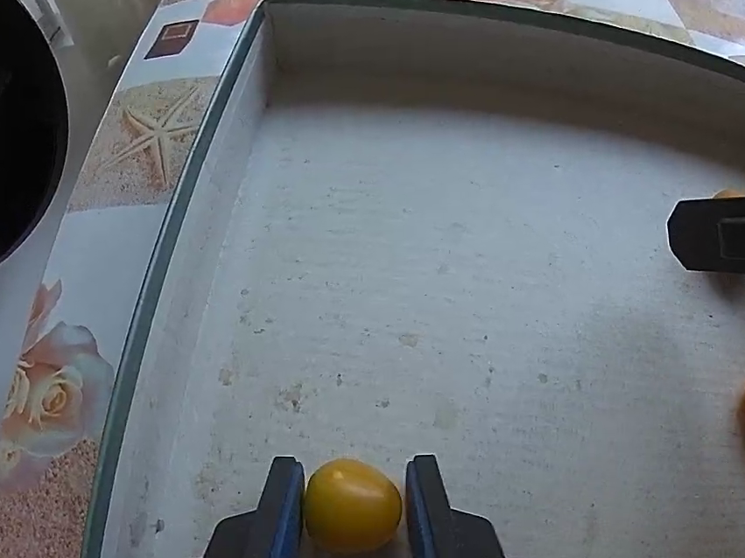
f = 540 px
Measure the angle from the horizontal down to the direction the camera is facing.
63 deg.
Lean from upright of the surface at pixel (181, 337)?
3 deg.
